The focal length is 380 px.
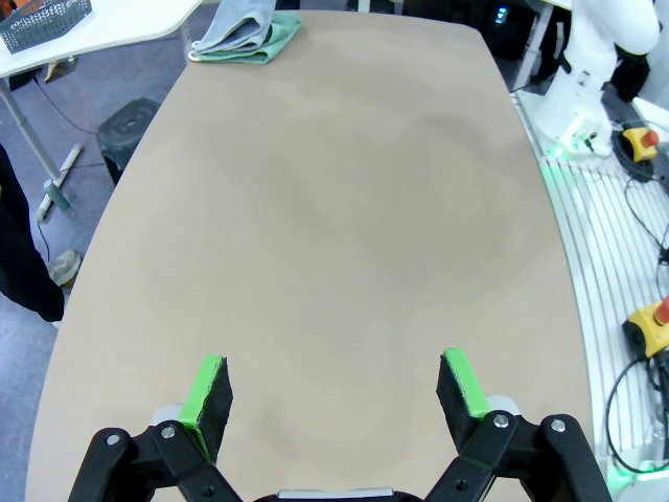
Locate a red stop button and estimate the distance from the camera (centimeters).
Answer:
(652, 325), 43.9 centimeters

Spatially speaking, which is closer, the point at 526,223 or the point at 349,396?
the point at 349,396

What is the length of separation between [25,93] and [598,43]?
357.9 centimetres

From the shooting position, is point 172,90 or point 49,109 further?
point 49,109

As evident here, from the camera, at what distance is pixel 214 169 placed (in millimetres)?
471

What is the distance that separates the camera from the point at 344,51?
24.93 inches

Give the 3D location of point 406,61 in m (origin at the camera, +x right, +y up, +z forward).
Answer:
(0.136, 0.362, 0.621)

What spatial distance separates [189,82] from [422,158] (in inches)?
16.76

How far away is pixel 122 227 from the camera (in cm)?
42.4

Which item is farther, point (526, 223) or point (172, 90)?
point (172, 90)

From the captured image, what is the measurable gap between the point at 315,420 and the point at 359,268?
16.3 cm

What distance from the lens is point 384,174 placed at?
1.540 feet

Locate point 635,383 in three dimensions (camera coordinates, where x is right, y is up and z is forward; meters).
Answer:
(0.493, -0.203, 0.449)

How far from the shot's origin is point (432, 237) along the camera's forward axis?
1.382ft

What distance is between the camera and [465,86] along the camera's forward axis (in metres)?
0.587

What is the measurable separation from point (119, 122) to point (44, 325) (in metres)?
0.898

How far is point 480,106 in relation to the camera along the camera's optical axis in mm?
557

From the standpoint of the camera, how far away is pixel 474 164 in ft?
1.590
